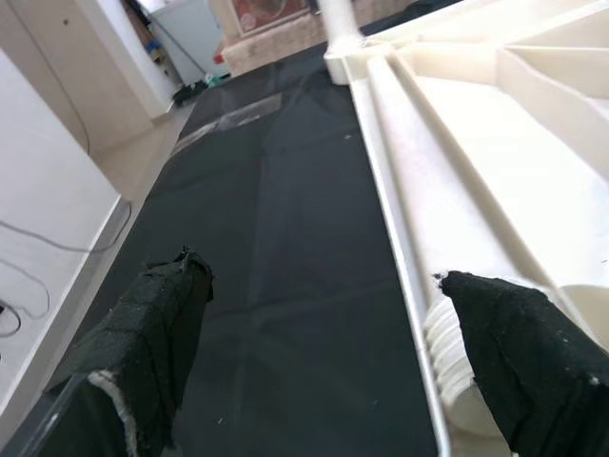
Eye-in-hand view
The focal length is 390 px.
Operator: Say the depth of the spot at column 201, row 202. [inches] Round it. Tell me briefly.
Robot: Roughly 14in from the viewpoint.
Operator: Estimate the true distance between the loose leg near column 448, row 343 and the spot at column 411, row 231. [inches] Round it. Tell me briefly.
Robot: About 3in, straight-line.
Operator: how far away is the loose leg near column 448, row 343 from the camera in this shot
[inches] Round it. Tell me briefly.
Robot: Close to 5in.
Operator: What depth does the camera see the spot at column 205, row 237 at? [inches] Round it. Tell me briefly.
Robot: It's 12in away.
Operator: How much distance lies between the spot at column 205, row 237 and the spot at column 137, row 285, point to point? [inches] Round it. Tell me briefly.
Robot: I'd say 9in.
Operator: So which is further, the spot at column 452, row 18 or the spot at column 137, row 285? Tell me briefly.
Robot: The spot at column 452, row 18 is the farther one.
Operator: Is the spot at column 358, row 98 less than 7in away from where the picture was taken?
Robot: No.
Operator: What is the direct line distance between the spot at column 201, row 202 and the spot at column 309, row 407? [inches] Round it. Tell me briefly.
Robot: 9in or so.
